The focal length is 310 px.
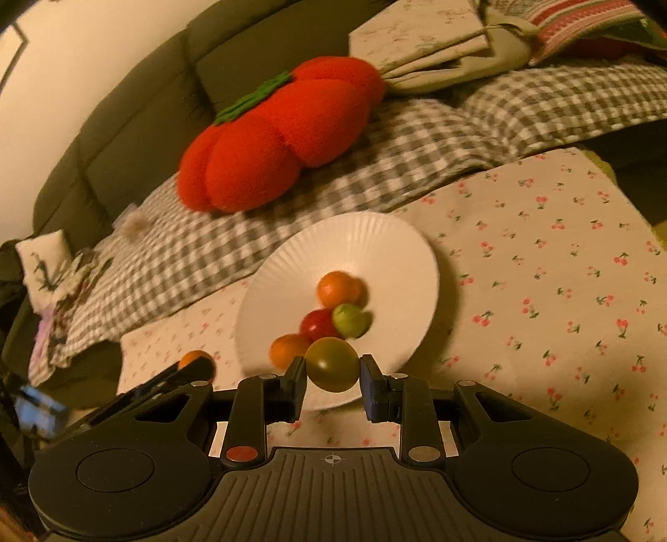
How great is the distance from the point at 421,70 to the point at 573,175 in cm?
31.4

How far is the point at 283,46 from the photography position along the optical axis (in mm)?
621

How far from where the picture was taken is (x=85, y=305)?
63.6 cm

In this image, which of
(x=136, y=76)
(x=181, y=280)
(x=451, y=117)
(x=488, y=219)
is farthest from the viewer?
(x=136, y=76)

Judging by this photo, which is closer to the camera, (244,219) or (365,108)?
(365,108)

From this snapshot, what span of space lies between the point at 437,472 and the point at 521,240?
0.284m

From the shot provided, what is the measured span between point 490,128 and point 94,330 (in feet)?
2.853

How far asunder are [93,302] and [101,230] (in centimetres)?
53.4

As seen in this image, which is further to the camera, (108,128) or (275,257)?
(108,128)

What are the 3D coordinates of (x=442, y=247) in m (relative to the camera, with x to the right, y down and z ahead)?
(0.113, -0.042, 0.311)

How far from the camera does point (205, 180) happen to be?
1.249ft

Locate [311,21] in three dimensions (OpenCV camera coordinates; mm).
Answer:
(-59, -679, 573)

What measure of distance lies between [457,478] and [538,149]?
389mm

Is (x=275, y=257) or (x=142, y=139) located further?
(x=142, y=139)

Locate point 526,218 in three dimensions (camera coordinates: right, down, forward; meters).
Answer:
(0.201, -0.073, 0.275)

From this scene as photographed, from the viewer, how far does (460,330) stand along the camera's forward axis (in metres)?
0.252

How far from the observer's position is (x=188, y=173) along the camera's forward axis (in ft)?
1.300

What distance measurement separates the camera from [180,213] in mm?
543

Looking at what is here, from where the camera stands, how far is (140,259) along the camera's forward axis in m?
0.518

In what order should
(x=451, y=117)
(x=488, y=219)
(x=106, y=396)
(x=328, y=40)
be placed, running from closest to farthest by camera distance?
(x=488, y=219), (x=451, y=117), (x=328, y=40), (x=106, y=396)

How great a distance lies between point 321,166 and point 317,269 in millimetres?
155

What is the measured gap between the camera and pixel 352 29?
57.4 cm

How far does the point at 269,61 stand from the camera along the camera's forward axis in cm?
64.9
